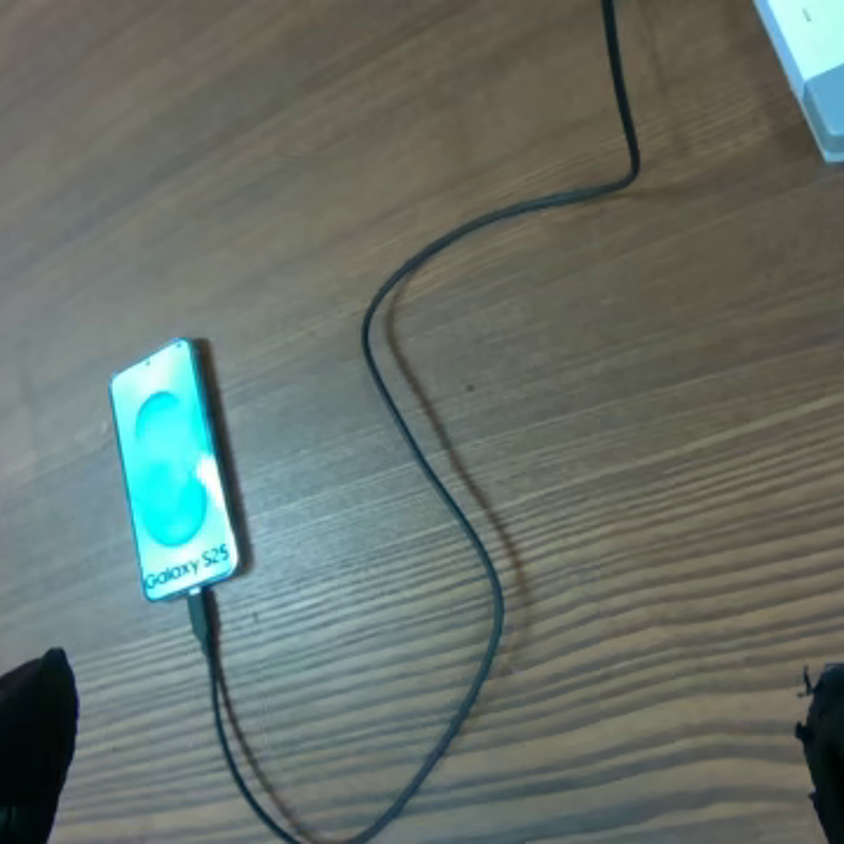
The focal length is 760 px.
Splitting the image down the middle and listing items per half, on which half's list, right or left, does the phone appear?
left
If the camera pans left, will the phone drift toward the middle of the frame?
yes
